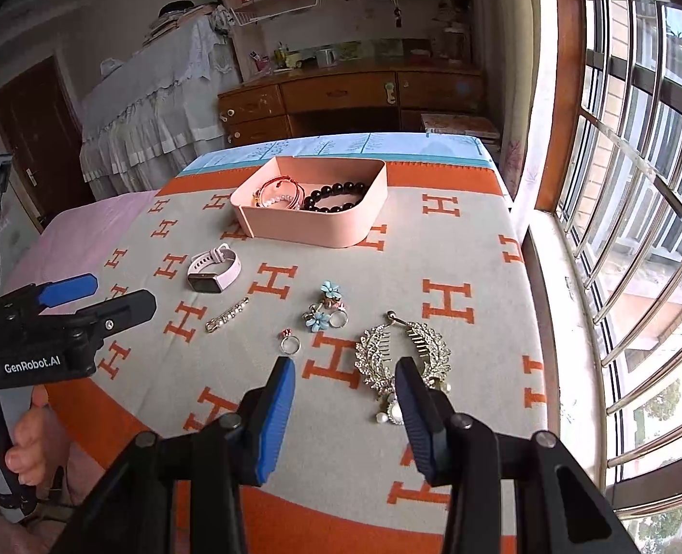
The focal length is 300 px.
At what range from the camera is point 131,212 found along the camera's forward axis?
2.724 ft

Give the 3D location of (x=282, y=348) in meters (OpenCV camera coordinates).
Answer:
(-0.050, 0.060, 0.242)

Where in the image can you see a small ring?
(289, 342)

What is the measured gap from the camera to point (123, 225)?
0.78 metres

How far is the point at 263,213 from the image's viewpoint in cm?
32.2

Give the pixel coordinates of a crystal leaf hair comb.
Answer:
(402, 356)

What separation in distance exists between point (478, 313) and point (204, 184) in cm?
52.1

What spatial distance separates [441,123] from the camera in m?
0.81

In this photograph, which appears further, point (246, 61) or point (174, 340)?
point (246, 61)

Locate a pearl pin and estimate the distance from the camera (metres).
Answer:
(228,315), 0.274 metres

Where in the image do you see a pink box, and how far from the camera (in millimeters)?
[339, 230], 300 millimeters

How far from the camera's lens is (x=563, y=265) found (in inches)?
26.87

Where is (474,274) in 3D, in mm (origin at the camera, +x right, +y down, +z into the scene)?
(128, -3, 264)

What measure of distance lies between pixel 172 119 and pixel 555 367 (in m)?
1.81

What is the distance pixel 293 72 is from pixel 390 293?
1.37 meters

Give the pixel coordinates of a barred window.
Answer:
[633, 220]

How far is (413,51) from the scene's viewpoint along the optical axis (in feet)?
3.78

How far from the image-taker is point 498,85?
77.5cm

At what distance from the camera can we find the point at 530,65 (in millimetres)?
429

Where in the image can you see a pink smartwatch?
(213, 269)

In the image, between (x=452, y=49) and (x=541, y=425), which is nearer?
(x=541, y=425)

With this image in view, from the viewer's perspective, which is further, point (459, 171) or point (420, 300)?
point (459, 171)

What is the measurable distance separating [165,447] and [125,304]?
0.10 metres
